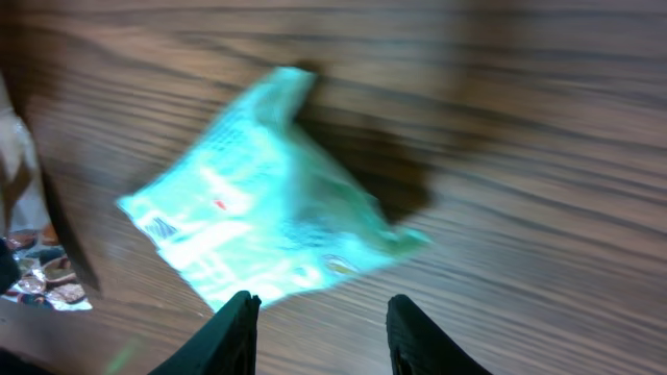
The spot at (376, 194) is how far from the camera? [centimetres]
12.4 centimetres
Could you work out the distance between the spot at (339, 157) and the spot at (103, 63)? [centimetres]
10.6 centimetres
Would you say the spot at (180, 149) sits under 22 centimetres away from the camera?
Yes
